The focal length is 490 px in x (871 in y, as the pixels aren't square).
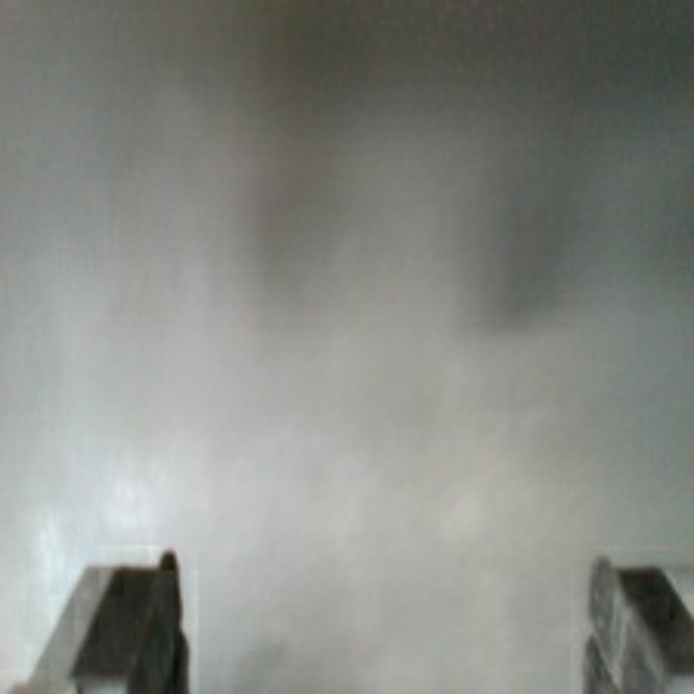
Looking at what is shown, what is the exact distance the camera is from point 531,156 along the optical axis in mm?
99

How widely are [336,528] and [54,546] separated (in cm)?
6.8

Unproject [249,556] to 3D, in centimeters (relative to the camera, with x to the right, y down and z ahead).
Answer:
(-2.5, 2.9, 11.9)

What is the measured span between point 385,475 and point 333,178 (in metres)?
0.041

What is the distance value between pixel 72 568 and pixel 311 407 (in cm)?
6.4

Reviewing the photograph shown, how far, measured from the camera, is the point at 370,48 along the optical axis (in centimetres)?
9.5

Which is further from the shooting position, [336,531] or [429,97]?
[336,531]

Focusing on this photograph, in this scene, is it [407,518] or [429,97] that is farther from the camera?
[407,518]

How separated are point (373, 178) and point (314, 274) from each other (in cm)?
1.7

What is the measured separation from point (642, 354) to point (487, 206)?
4.1cm

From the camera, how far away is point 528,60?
0.312 feet

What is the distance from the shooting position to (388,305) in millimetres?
106

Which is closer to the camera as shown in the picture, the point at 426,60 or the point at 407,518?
the point at 426,60

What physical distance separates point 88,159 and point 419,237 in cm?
6.8

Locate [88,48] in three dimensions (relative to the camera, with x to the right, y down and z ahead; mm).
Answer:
(-51, -32, 94)

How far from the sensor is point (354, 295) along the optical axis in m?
0.105

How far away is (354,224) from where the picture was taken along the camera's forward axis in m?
0.102

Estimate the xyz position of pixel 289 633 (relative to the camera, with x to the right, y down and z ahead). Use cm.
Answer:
(-1.6, 4.2, 12.4)

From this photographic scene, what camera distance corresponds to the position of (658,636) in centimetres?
6.9

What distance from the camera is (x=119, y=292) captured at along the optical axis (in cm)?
10.5

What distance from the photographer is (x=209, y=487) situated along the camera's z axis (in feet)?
0.377
